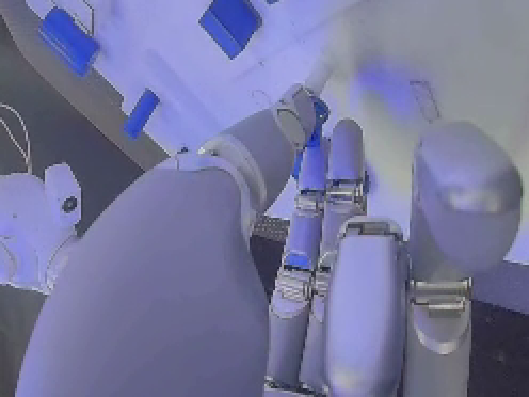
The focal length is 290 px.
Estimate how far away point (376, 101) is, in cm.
13.0
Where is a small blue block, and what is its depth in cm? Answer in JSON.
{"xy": [229, 20], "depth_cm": 11.4}
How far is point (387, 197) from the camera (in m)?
0.183
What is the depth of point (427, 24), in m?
0.084
